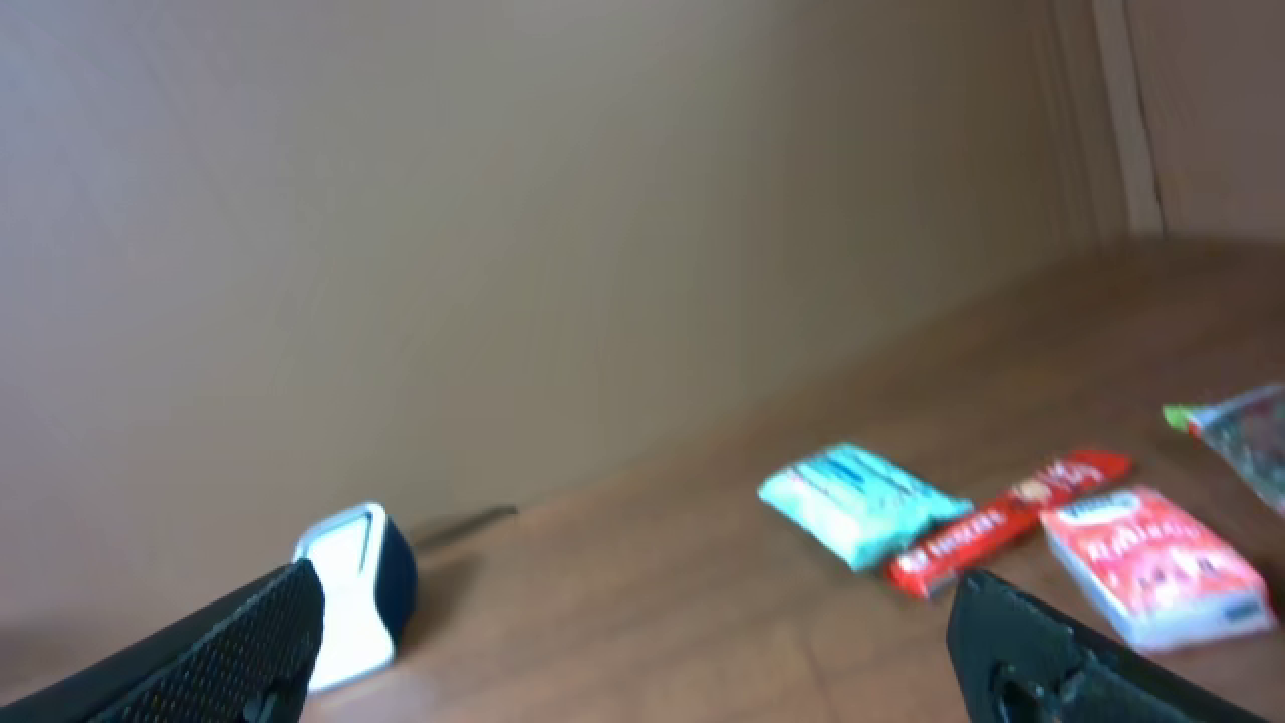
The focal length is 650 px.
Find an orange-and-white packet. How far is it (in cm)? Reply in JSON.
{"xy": [1175, 591], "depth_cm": 26.4}
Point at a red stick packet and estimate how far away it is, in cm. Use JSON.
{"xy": [1073, 474], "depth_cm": 37.3}
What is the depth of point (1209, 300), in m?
0.479
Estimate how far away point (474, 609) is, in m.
0.523
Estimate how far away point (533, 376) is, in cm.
61.5
